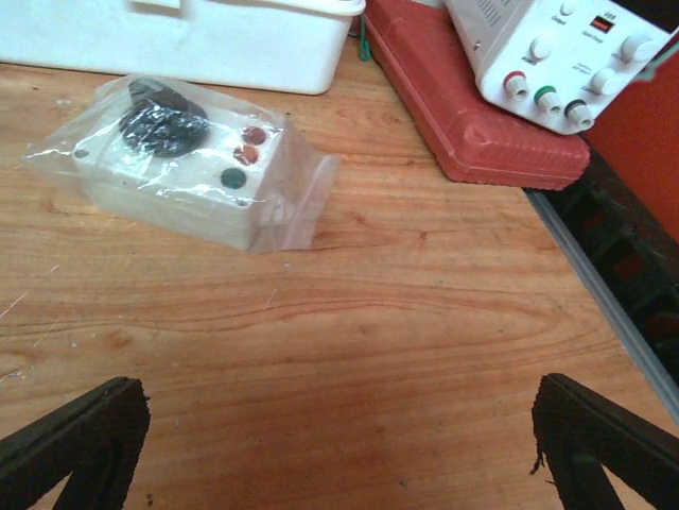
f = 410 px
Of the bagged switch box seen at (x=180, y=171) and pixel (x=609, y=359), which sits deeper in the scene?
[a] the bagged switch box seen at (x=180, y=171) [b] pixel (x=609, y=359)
b
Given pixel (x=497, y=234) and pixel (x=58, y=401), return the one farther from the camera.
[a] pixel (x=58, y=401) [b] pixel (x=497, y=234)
b
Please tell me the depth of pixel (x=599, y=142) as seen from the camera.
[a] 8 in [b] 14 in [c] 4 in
b
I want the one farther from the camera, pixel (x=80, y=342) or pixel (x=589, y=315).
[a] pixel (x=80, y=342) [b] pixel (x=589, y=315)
b
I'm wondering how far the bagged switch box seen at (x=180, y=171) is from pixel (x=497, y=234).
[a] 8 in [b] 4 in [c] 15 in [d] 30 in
a
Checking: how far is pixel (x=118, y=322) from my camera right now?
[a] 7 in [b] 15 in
a
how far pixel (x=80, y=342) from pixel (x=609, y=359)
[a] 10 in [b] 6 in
a
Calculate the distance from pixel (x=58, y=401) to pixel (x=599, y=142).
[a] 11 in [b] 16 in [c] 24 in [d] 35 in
b
